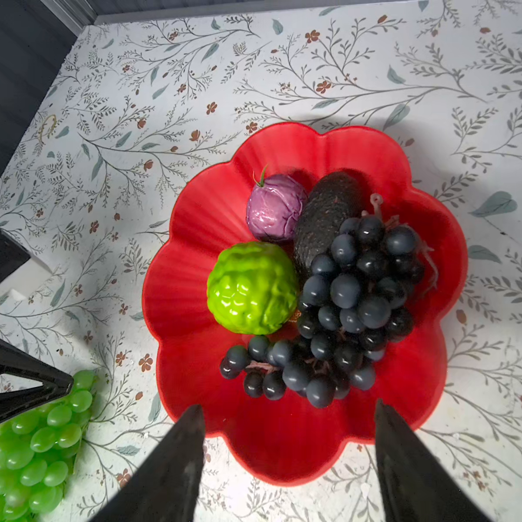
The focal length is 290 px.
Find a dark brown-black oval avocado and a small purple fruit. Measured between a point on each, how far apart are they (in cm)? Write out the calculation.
Dark brown-black oval avocado: at (336, 198), depth ≈ 22.0 cm
Small purple fruit: at (278, 194), depth ≈ 23.7 cm
Offset in the image plane ≈ 4.5 cm
Depth offset = 23.7 − 22.0 = 1.7 cm
Straight-line distance = √(offset in the image plane² + depth offset²) = √(4.5² + 1.7²) = 4.8 cm
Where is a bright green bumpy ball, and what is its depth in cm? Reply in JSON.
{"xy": [252, 279], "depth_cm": 20.6}
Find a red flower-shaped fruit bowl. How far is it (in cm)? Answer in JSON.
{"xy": [287, 439], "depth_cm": 20.5}
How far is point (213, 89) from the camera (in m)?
0.381
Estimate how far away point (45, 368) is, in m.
0.262
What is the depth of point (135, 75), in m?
0.452
